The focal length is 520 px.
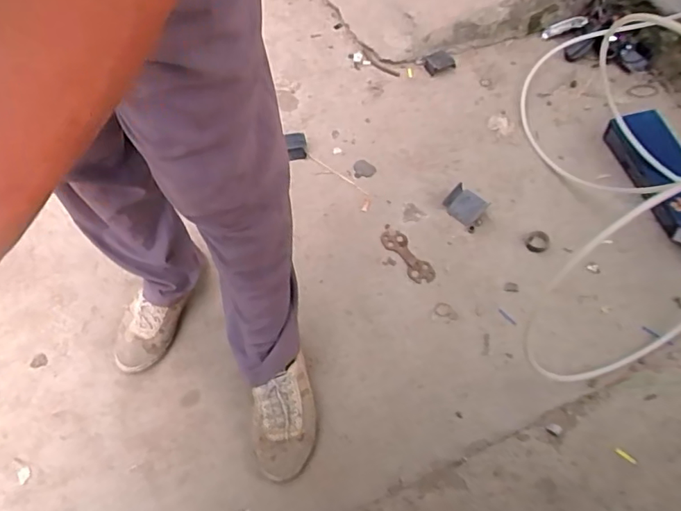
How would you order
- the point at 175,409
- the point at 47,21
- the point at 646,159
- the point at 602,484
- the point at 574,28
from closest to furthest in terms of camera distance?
the point at 47,21
the point at 602,484
the point at 175,409
the point at 646,159
the point at 574,28

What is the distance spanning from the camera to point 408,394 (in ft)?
3.026

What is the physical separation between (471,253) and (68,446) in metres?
0.821

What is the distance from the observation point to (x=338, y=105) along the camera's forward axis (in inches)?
52.71

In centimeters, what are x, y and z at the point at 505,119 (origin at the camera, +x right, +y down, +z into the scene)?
(38.3, -31.8, 120.6)

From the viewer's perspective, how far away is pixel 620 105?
1.175 m

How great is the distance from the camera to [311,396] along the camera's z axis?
90.9 centimetres

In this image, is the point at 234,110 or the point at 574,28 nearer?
the point at 234,110

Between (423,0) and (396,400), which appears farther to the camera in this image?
(423,0)

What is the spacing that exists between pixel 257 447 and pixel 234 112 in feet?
1.882

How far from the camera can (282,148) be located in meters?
0.641

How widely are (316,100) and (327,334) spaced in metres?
0.636

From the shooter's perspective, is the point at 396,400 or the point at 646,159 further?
the point at 646,159

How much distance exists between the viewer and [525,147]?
1225 mm

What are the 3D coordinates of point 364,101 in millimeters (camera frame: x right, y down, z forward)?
(61, -388, 1300)

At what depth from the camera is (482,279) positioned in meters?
1.006

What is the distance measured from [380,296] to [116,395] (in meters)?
0.524

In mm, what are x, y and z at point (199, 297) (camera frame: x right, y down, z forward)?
(-279, 83, 1026)

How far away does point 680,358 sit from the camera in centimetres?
92.4

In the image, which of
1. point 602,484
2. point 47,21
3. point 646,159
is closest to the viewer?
point 47,21

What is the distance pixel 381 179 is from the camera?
1171mm

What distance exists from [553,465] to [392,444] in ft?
0.860

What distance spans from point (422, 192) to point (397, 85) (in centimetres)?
37.7
